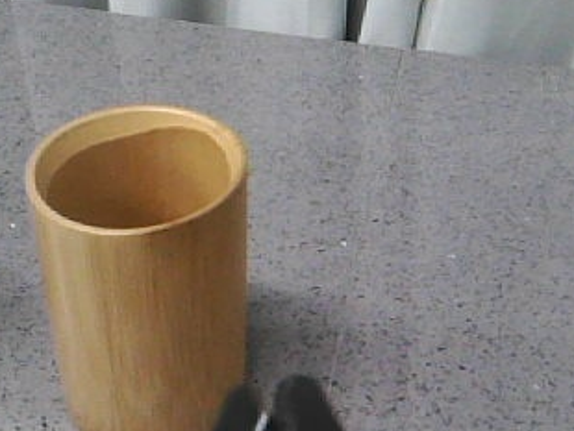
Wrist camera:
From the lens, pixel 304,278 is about 0.478 meters away.
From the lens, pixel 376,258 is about 0.492 meters away.
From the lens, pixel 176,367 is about 0.344 meters away.
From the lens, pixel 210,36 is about 0.682 meters away.
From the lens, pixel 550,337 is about 0.451 meters away.
